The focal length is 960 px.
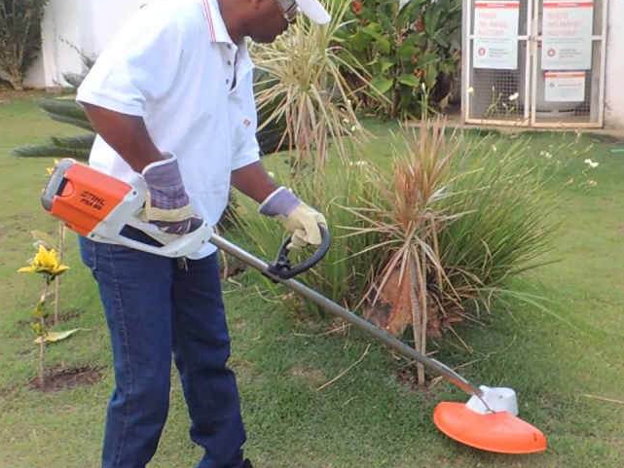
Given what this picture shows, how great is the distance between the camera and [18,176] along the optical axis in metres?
8.60

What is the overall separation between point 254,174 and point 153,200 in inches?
22.5

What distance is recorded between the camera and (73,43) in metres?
15.1

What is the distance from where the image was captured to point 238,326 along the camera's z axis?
14.6 ft

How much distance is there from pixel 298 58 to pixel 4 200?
3.84 m

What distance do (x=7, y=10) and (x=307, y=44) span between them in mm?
11541

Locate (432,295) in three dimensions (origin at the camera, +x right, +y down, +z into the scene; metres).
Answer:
(0.51, 0.26, 4.07)

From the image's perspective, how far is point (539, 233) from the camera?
4.34m

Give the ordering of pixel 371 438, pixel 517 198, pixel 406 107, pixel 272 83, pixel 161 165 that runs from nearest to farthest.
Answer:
pixel 161 165 → pixel 371 438 → pixel 517 198 → pixel 272 83 → pixel 406 107

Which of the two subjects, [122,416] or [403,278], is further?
[403,278]

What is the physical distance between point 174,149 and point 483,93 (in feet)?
30.1

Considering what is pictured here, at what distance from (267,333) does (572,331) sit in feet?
4.63

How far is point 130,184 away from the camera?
2.58 meters

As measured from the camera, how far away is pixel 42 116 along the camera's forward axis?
42.9 ft

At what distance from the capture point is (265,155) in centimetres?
512

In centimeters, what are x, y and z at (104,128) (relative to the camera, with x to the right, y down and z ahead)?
(-52, -27, 247)

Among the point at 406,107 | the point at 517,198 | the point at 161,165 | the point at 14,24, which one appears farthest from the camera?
the point at 14,24

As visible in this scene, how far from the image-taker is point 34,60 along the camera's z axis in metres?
15.6

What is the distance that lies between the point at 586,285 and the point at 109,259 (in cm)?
321

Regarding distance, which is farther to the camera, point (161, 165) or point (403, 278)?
point (403, 278)

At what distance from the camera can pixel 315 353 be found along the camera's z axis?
4.11 metres

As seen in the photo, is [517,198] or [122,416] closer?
[122,416]

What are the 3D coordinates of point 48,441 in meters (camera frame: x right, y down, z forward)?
(-0.98, 0.77, 3.60)
